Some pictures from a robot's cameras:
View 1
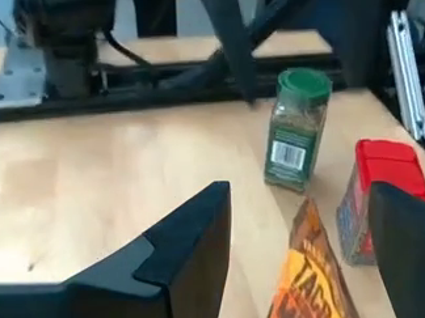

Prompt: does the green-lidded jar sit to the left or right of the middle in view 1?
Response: right

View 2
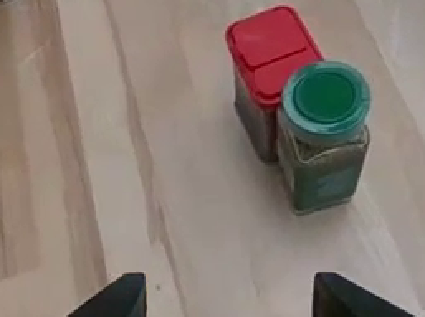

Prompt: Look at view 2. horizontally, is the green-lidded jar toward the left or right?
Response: right

